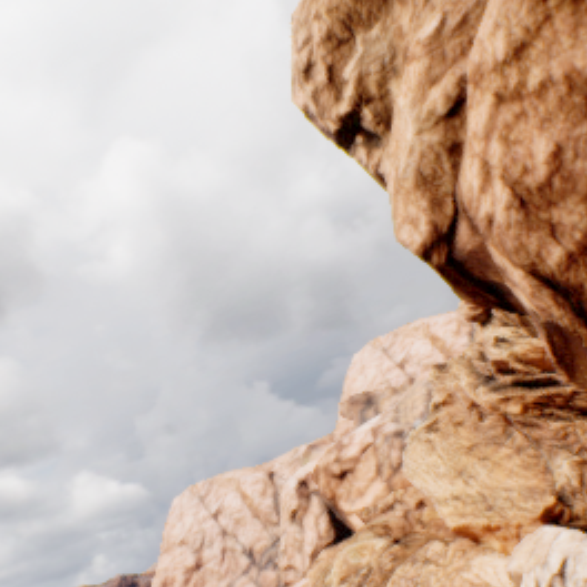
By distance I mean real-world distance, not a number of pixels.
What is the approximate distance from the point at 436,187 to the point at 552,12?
2.38 metres

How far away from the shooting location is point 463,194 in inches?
329

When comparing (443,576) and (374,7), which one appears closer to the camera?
(374,7)

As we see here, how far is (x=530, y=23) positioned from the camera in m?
7.12

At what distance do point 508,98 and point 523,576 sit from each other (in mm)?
50176

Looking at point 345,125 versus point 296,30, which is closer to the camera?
point 345,125

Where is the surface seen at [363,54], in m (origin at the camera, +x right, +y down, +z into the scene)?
(0.96, -3.63, 11.55)

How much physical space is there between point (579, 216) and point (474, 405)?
2165 inches

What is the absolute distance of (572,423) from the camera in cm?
4996

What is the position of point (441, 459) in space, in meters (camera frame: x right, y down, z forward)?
(12.61, 14.98, 64.76)

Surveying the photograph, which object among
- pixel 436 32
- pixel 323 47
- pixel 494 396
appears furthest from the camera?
pixel 494 396

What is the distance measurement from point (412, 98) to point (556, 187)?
8.75ft

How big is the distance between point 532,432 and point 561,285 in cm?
4894

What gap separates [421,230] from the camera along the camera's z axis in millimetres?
9187

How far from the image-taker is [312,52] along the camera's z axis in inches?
503

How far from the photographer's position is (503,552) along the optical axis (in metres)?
61.0

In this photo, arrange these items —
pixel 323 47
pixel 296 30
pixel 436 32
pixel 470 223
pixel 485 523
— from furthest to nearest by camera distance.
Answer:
pixel 485 523, pixel 296 30, pixel 323 47, pixel 436 32, pixel 470 223

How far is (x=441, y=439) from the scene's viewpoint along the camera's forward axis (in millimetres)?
64427

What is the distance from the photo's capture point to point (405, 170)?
9121mm

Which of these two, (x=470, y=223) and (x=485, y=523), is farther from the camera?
(x=485, y=523)

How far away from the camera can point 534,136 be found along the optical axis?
724cm

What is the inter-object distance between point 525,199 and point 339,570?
67.0m

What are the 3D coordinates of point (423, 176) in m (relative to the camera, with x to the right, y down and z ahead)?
(1.47, -1.36, 8.97)
